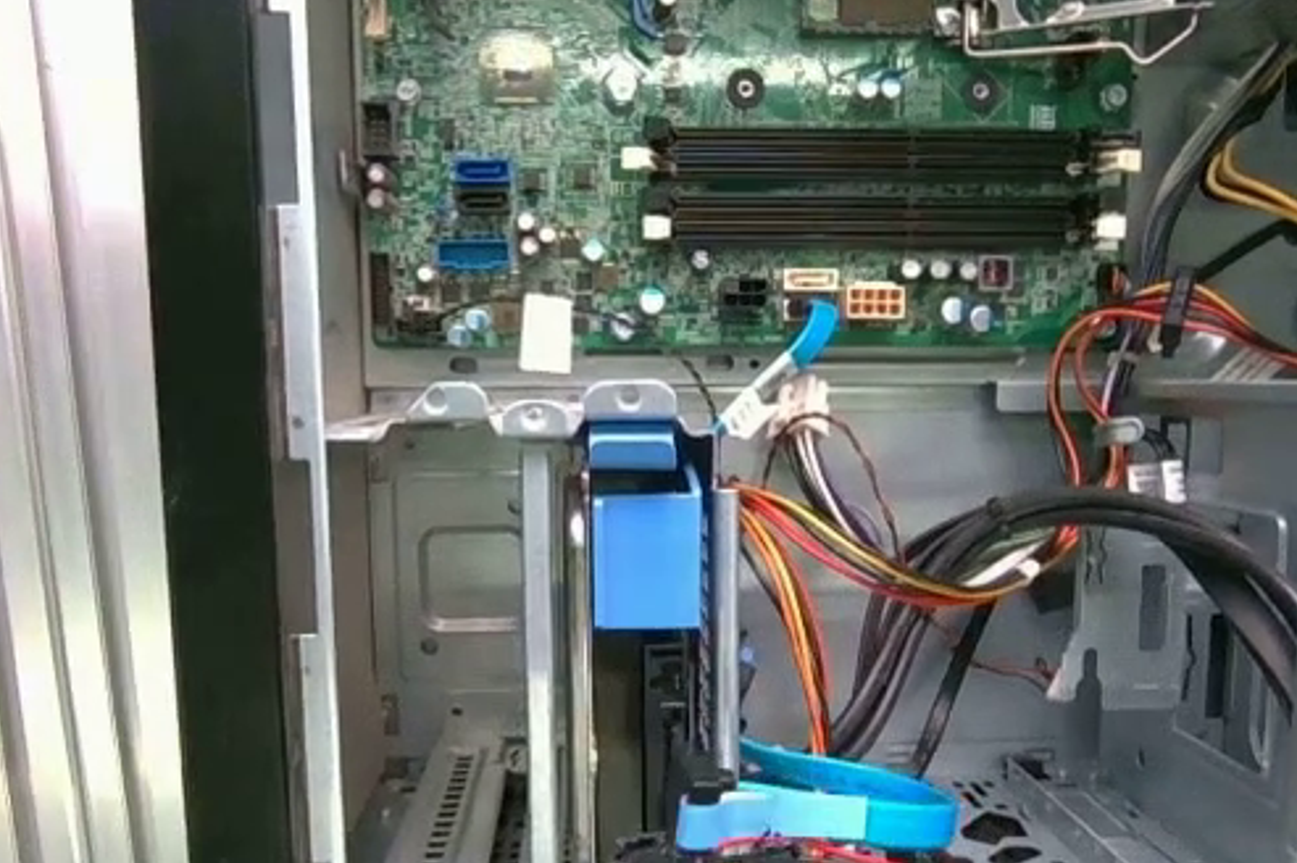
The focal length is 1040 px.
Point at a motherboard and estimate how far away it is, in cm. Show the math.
Pixel: (672, 98)
Opposite edges: (361, 110), (1129, 110)
Span in the image = 1129 - 361 = 768 px
True span ~ 24.9 cm
Depth = focal length * true span / span in the image = 1040 * 24.9 / 768 = 33.7 cm
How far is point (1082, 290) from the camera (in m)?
0.347
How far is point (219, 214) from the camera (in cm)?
17.7
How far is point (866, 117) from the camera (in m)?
0.337
